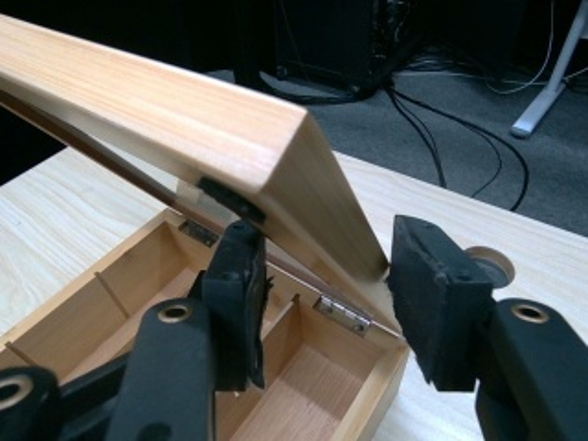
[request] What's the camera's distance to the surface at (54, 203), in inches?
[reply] 18.9 inches, roughly.
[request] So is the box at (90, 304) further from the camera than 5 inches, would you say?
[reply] yes
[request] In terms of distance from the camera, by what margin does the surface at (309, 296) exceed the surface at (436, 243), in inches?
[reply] It's 7.3 inches farther away.
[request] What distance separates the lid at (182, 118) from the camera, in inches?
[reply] 2.3 inches.
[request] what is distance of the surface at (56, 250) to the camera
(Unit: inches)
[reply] 16.7 inches, roughly.
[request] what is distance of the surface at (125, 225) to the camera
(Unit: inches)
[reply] 17.5 inches.
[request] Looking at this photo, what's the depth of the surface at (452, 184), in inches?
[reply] It's roughly 54.2 inches from the lens.
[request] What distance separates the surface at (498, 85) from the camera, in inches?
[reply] 70.6 inches or so.
